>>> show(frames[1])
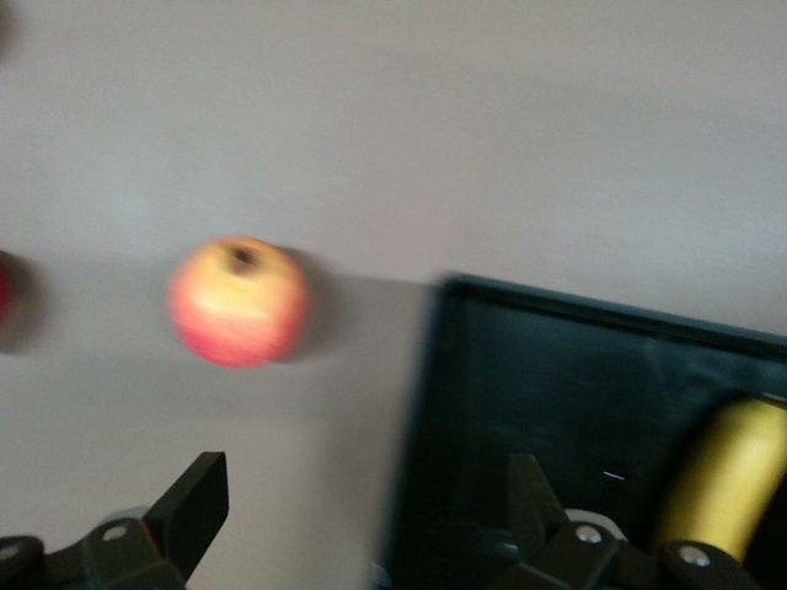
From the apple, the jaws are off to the right as seen in the photo.
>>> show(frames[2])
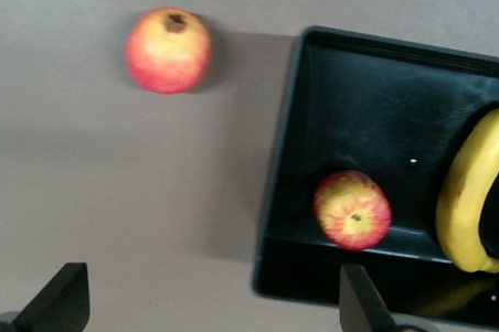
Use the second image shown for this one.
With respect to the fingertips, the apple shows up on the right side of the frame.
